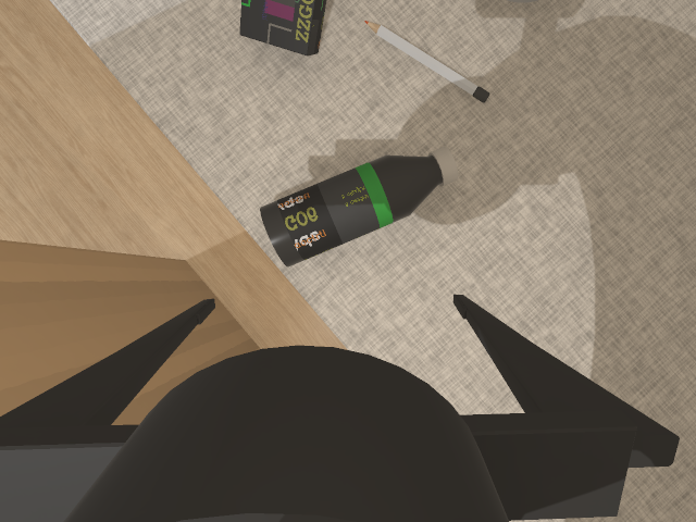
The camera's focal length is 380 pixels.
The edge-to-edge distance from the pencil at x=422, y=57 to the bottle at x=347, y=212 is 6.8 centimeters.
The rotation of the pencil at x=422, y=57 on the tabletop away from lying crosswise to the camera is 33°.
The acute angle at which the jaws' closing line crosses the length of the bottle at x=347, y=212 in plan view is 22°.
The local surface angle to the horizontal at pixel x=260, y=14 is 36°.
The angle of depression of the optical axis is 86°.
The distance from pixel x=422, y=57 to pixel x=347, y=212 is 16.9 centimeters.
